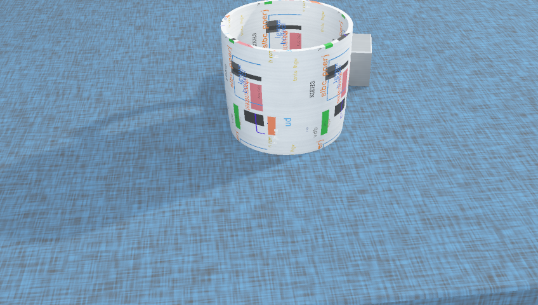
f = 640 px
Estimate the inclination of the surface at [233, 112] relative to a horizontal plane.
86°
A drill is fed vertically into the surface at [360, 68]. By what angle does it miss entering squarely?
90°
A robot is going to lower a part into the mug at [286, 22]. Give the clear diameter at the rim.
3.5 inches
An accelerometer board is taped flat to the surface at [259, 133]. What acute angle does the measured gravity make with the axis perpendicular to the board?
86°
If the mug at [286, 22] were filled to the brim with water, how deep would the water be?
3.3 inches
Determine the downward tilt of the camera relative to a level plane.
34°
